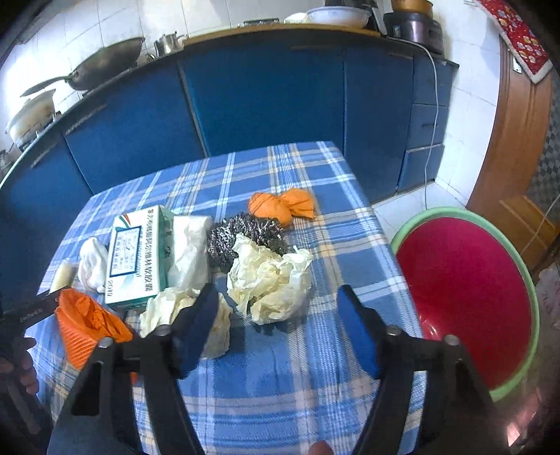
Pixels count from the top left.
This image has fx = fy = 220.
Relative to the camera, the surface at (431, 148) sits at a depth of eighty-eight centimetres.
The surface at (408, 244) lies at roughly twenty-three centimetres from the camera.
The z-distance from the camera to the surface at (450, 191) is one hundred centimetres.
